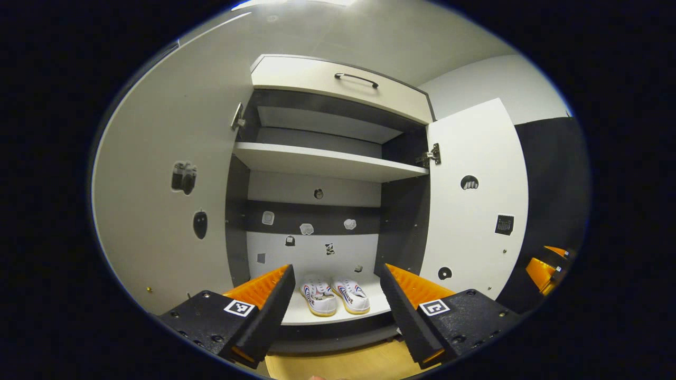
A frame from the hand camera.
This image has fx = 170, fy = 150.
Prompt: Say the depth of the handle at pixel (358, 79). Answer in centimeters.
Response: 35.5 cm

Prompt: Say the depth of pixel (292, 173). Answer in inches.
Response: 21.7 in

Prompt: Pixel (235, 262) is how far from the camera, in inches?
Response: 12.8 in

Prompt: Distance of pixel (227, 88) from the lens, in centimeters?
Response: 16.7 cm

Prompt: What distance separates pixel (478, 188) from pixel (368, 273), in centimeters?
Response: 56.2 cm

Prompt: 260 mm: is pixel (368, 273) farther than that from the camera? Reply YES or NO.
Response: YES

